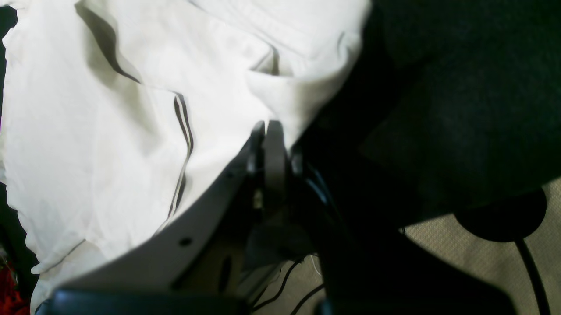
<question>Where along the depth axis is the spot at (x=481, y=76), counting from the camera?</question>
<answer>about 8.7 cm</answer>
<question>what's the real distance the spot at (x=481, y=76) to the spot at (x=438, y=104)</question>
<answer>about 1.6 cm</answer>
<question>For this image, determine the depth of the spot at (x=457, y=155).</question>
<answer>about 9.7 cm</answer>
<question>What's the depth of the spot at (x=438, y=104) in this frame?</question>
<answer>about 9.6 cm</answer>
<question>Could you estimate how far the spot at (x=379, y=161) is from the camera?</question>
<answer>about 11.2 cm</answer>
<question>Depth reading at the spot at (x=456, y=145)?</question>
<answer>about 9.6 cm</answer>
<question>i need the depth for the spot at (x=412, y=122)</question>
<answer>about 10.2 cm</answer>
